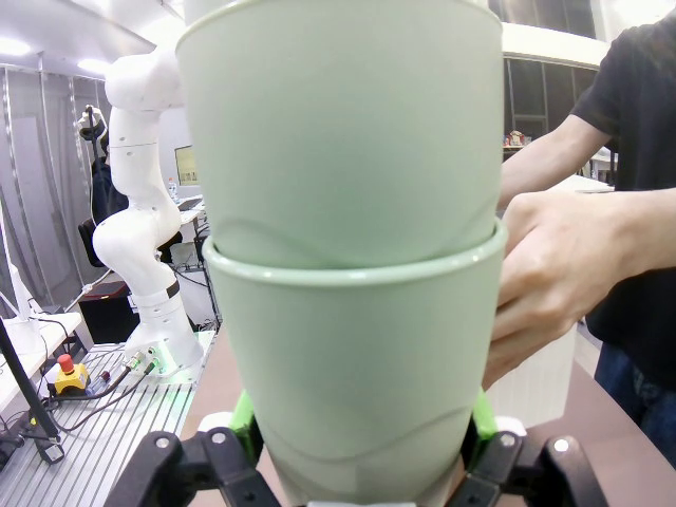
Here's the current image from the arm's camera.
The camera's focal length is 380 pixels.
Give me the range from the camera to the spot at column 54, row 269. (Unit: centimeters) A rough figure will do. Estimated at 323 cm.
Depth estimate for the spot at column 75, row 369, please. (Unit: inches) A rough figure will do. Close to 30 in.
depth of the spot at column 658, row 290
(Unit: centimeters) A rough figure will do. It's roughly 42 cm from the lens.
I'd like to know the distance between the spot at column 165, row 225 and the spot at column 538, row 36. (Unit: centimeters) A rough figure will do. It's about 658 cm.
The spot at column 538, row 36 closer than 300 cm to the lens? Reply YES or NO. NO
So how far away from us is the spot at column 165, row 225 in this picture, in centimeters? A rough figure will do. 79 cm or so.
